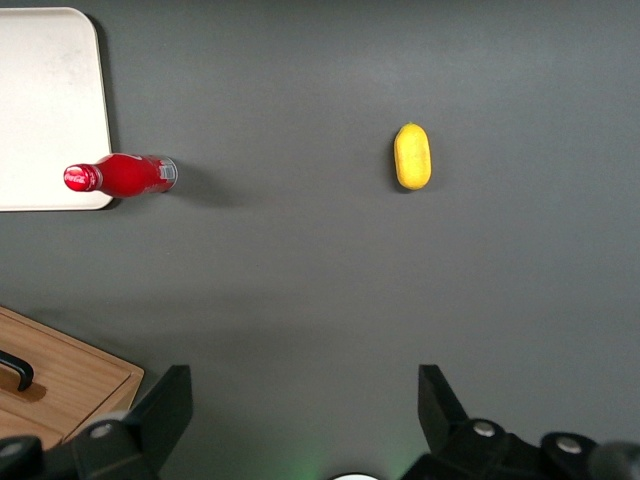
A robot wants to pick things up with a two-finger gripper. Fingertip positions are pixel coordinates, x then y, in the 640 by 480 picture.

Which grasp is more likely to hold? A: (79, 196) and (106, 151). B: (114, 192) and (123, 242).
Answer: A

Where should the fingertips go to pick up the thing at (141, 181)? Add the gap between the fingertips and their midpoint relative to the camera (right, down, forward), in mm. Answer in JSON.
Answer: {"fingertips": [[102, 151], [108, 202]], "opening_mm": 52, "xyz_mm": [-221, -64, 387]}

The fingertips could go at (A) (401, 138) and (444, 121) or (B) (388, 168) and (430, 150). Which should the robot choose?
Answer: B

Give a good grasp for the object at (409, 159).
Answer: [[385, 158], [433, 156]]

